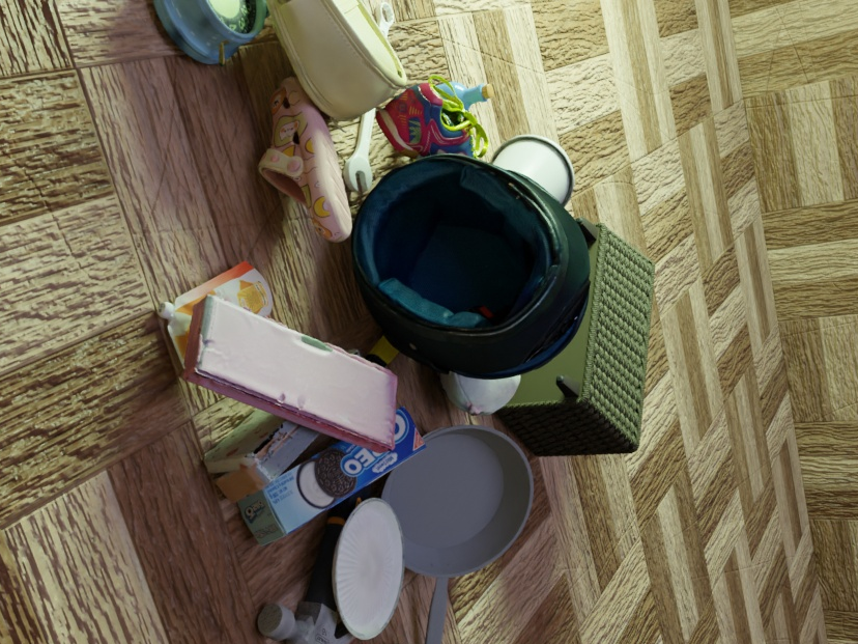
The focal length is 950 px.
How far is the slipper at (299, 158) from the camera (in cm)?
101.5
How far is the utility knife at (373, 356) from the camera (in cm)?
112.7
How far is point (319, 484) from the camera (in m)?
0.98
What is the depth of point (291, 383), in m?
0.91
